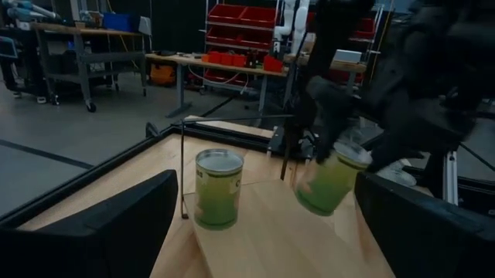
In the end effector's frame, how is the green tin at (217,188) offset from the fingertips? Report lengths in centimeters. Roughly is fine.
The gripper should go 5cm left, 12cm down and 19cm forward.

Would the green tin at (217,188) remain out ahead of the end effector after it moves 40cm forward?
No

